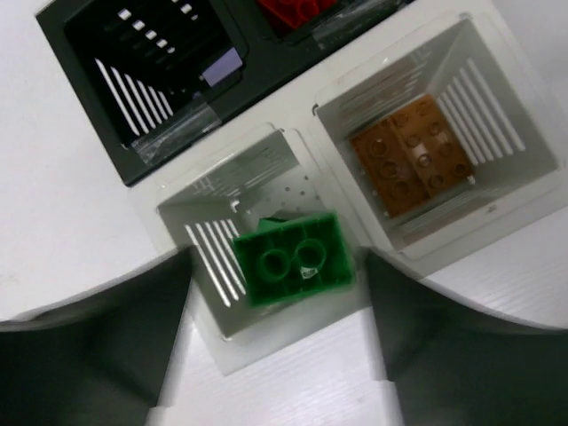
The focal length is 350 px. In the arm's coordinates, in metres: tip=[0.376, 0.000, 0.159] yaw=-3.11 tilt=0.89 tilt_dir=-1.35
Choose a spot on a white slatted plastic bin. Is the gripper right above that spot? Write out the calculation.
White slatted plastic bin: at (209, 249)
Going straight down, the gripper lands at: (278, 255)
Error right in the image: about -0.053 m
Error up in the image: about -0.004 m
Image right, in the arm's axes = (cos(yaw), sin(yaw)) = (cos(-3.11), sin(-3.11)) = (-1.000, -0.032)
Image up, in the arm's axes = (-sin(yaw), cos(yaw)) = (0.032, -1.000)
Move = error right * image right + error up * image up = -0.053 * (-1.000, -0.032) + (-0.004) * (0.032, -1.000) = (0.053, 0.006) m
New position = tip + move = (0.376, 0.000) + (0.053, 0.006) = (0.429, 0.006) m
Length of the move = sqrt(0.053^2 + 0.006^2) = 0.053 m
Lined up (within 0.02 m)? 0.053 >= 0.02, so no
